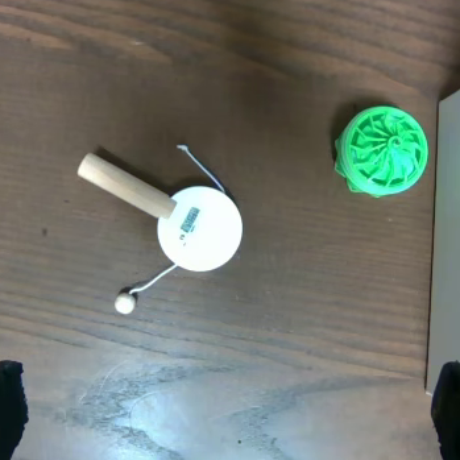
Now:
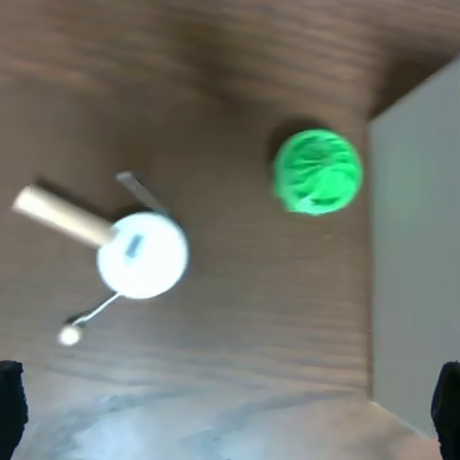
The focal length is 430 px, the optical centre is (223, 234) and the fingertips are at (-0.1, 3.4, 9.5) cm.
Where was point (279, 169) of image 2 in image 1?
[343, 146]
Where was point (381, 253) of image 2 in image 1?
[446, 240]
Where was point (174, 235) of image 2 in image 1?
[231, 210]
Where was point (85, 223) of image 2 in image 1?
[143, 194]
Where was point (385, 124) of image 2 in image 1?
[459, 103]
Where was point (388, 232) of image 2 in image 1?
[455, 218]
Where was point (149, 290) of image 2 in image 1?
[204, 265]
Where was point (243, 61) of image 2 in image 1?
[305, 32]
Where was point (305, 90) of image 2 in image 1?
[371, 65]
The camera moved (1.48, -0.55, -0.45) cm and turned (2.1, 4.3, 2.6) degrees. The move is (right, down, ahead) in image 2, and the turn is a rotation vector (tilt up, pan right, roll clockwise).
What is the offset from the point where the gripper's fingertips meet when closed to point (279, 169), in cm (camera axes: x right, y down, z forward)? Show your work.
Match in image 1: (343, 146)
Lens distortion: small
Corrected for the turn = (343, 146) rotated by (-2.1, -4.3, -2.6) degrees = (305, 159)
Disparity in x = 305 − 279 = 26 px
Pixels from centre = 305 − 223 = 82 px
Depth = (focal length × move right − pixels from centre × move ahead) / disparity = (430 × 1.48 − 82 × (-0.45)) / 26 = (636.4 − (-36.9)) / 26 = 673.3 / 26 = 25.9 cm
Right of the camera = (x − centre x) × depth / focal length = (279 − 223) × 25.9 / 430 = 3.4 cm
Down from the camera = (y − centre y) × depth / focal length = (169 − 234) × 25.9 / 430 = -3.9 cm
Offset = (right, down, depth) − fingertips = (3.4, -3.9, 25.9) − (-0.1, 3.4, 9.5) = (3.5, -7.3, 16.4) cm
Between the fingers? no
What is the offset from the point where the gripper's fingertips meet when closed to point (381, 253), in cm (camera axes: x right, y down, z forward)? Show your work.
Match in image 1: (446, 240)
Lens distortion: small
Corrected for the turn = (446, 240) rotated by (-2.1, -4.3, -2.6) degrees = (407, 246)
Disparity in x = 407 − 381 = 26 px
Pixels from centre = 407 − 223 = 184 px
Depth = (focal length × move right − pixels from centre × move ahead) / disparity = (430 × 1.48 − 184 × (-0.45)) / 26 = (636.4 − (-82.8)) / 26 = 719.2 / 26 = 27.7 cm
Right of the camera = (x − centre x) × depth / focal length = (381 − 223) × 27.7 / 430 = 10.2 cm
Down from the camera = (y − centre y) × depth / focal length = (253 − 234) × 27.7 / 430 = 1.2 cm
Offset = (right, down, depth) − fingertips = (10.2, 1.2, 27.7) − (-0.1, 3.4, 9.5) = (10.3, -2.2, 18.2) cm
Between the fingers? no
